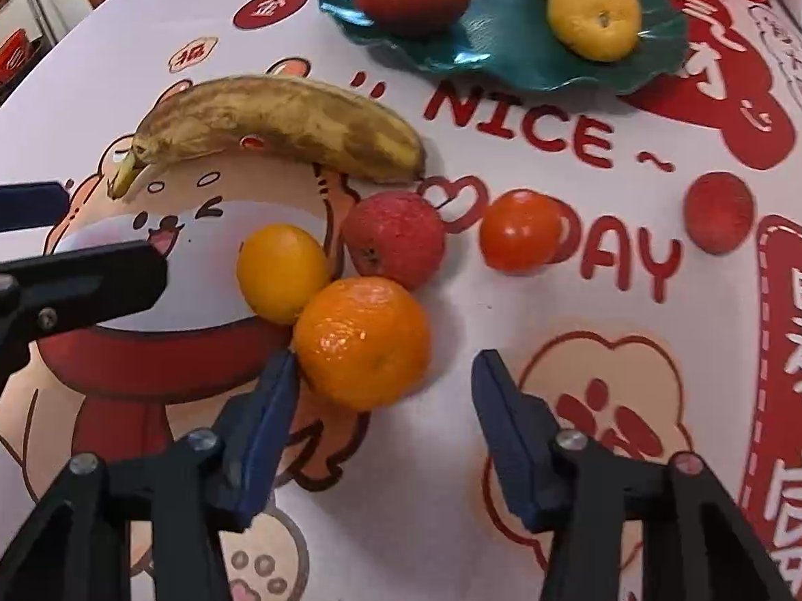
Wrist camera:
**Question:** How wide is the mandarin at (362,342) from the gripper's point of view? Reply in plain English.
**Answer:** The estimated width of the mandarin at (362,342) is 3.9 cm.

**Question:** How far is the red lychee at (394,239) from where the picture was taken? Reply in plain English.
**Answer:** The red lychee at (394,239) sits 12.8 cm from the camera.

